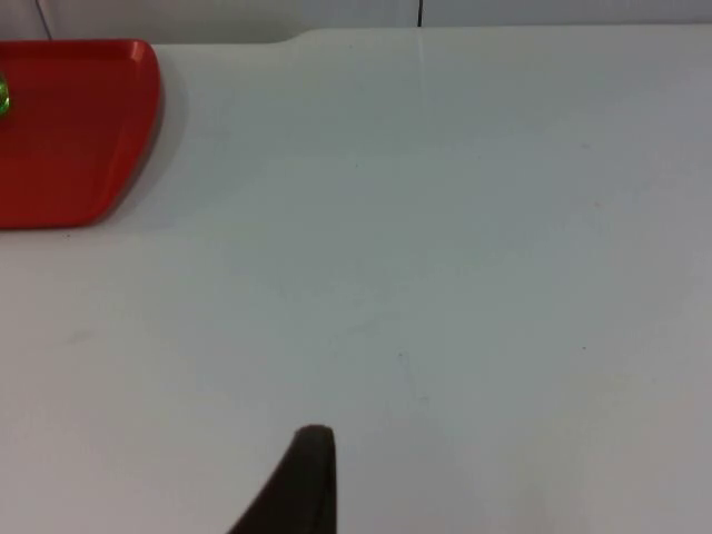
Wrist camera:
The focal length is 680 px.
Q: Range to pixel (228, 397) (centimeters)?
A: Pixel (228, 397) sits about 44.6 cm away.
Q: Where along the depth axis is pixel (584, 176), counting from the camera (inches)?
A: Looks like 23.0 in.
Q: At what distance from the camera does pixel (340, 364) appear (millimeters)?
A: About 463 mm.
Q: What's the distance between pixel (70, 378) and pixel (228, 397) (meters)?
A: Approximately 0.108 m.
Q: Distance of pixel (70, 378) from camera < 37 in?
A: Yep.
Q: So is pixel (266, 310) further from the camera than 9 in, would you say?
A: Yep.
